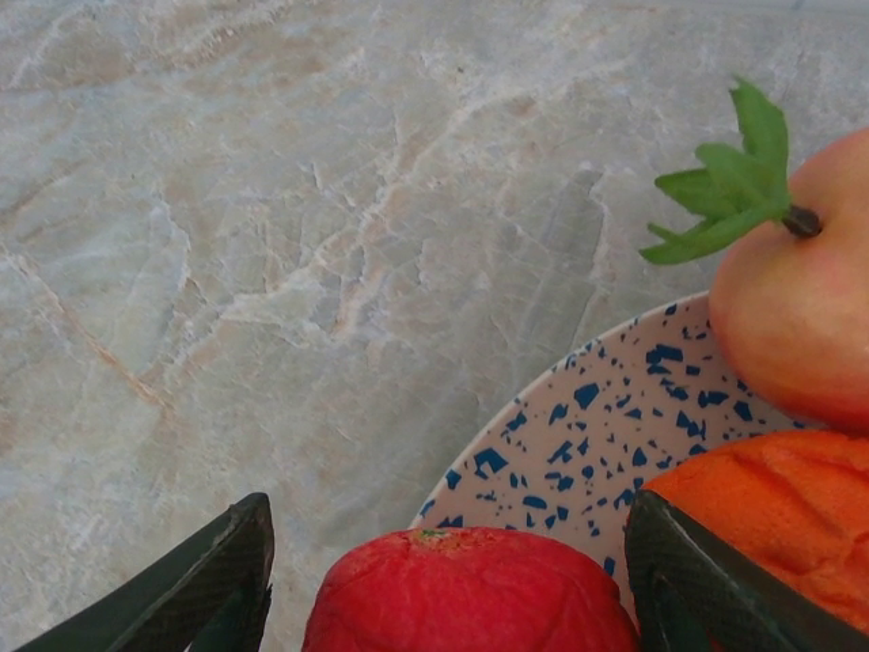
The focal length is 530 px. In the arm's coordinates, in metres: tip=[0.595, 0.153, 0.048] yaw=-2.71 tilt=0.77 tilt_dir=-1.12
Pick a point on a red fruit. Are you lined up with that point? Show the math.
Red fruit: pixel (469, 591)
Where the gripper would land if it went straight down: (450, 520)
Error right in the picture ≈ 0.003 m
Error up in the picture ≈ -0.008 m
Picture right, in the arm's axes = (cos(yaw), sin(yaw)) = (cos(-2.71), sin(-2.71)) = (-0.908, -0.418)
Picture up, in the arm's axes = (-sin(yaw), cos(yaw)) = (0.418, -0.908)
Move = error right * picture right + error up * picture up = 0.003 * (-0.908, -0.418) + (-0.008) * (0.418, -0.908) = (-0.006, 0.006) m
Target = tip + move = (0.595, 0.153) + (-0.006, 0.006) = (0.589, 0.159) m
Distance to move = sqrt((-0.006)^2 + 0.006^2) = 0.008 m
Lined up (within 0.02 m)? 0.008 < 0.02, so yes
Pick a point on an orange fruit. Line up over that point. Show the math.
Orange fruit: pixel (761, 516)
Where the gripper would land if it went straight down: (450, 520)
Error right in the picture ≈ 0.049 m
Error up in the picture ≈ 0.002 m
Picture right, in the arm's axes = (cos(yaw), sin(yaw)) = (cos(-2.71), sin(-2.71)) = (-0.908, -0.418)
Picture up, in the arm's axes = (-sin(yaw), cos(yaw)) = (0.418, -0.908)
Move = error right * picture right + error up * picture up = 0.049 * (-0.908, -0.418) + 0.002 * (0.418, -0.908) = (-0.044, -0.022) m
Target = tip + move = (0.595, 0.153) + (-0.044, -0.022) = (0.551, 0.131) m
Distance to move = sqrt((-0.044)^2 + (-0.022)^2) = 0.049 m
Lined up to begin with (within 0.02 m)? 0.049 >= 0.02, so no
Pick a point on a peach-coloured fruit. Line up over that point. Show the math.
Peach-coloured fruit: pixel (801, 299)
Where the gripper would land if it went straight down: (450, 520)
Error right in the picture ≈ 0.062 m
Error up in the picture ≈ 0.037 m
Picture right, in the arm's axes = (cos(yaw), sin(yaw)) = (cos(-2.71), sin(-2.71)) = (-0.908, -0.418)
Picture up, in the arm's axes = (-sin(yaw), cos(yaw)) = (0.418, -0.908)
Move = error right * picture right + error up * picture up = 0.062 * (-0.908, -0.418) + 0.037 * (0.418, -0.908) = (-0.041, -0.060) m
Target = tip + move = (0.595, 0.153) + (-0.041, -0.060) = (0.554, 0.093) m
Distance to move = sqrt((-0.041)^2 + (-0.060)^2) = 0.073 m
Lined up to begin with (within 0.02 m)? 0.073 >= 0.02, so no
